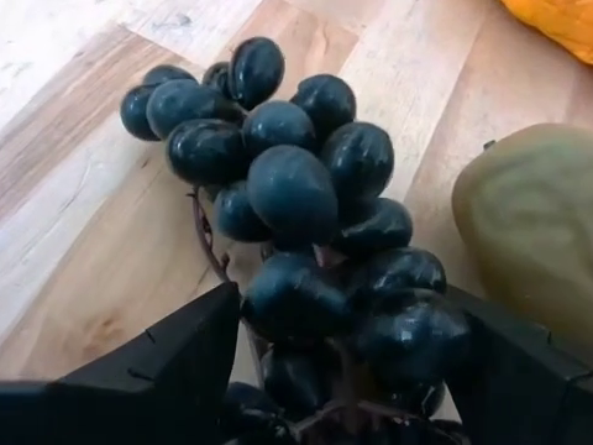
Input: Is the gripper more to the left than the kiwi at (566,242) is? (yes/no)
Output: Yes.
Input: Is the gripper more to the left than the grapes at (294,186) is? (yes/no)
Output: No.
